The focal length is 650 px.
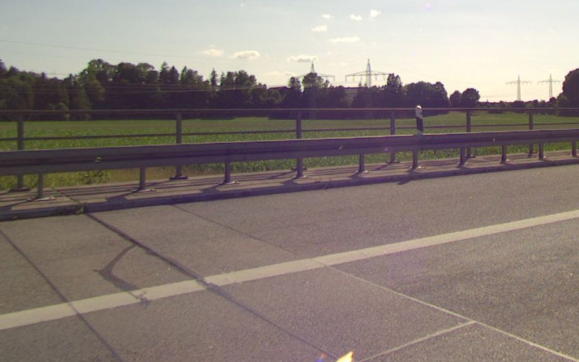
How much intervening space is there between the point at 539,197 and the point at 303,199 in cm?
347

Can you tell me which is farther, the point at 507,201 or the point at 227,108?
the point at 227,108

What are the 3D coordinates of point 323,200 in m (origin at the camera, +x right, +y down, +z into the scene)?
(0.50, 0.26, 9.28)

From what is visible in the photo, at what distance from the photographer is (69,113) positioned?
10.2 meters

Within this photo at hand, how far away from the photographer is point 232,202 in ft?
30.1

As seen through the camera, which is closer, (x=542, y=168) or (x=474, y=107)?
(x=542, y=168)

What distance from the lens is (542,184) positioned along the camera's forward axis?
1044 centimetres

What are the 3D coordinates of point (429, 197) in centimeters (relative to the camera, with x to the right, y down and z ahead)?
(204, 25, 929)

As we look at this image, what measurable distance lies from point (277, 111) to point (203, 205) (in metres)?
3.45

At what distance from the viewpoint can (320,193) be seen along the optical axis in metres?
9.94

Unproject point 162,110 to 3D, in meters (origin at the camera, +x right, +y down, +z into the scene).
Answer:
(-2.04, -1.13, 10.94)

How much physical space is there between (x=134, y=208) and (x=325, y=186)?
9.97 feet

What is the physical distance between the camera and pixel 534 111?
15.7 metres

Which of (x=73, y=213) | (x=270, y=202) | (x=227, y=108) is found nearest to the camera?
(x=73, y=213)

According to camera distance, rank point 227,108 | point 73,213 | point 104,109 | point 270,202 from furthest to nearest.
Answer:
1. point 227,108
2. point 104,109
3. point 270,202
4. point 73,213

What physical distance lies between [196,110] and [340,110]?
111 inches

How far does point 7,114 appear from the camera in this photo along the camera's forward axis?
32.2 feet

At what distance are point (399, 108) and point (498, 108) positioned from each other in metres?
3.16

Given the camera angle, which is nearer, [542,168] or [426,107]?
[542,168]

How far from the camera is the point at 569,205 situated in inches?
337

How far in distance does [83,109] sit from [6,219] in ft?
8.21

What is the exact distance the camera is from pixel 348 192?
9.91 metres

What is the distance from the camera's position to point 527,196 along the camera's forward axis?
9.36 m
